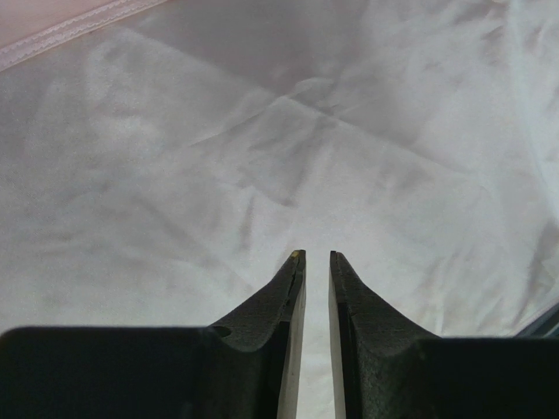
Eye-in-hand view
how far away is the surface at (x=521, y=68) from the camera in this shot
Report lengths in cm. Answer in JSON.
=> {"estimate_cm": 26.4}
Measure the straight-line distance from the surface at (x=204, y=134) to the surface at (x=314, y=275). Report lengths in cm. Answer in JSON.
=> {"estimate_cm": 11.0}
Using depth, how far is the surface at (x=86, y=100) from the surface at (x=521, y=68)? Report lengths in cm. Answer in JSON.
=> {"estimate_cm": 28.7}
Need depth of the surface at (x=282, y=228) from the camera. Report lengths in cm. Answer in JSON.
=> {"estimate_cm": 23.2}
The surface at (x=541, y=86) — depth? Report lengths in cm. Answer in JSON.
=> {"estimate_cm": 27.3}
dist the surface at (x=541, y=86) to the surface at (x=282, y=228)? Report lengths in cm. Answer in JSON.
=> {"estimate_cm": 23.2}
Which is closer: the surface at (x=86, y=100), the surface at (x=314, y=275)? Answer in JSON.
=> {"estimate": "surface at (x=86, y=100)"}
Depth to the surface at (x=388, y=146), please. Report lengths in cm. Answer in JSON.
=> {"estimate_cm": 24.3}
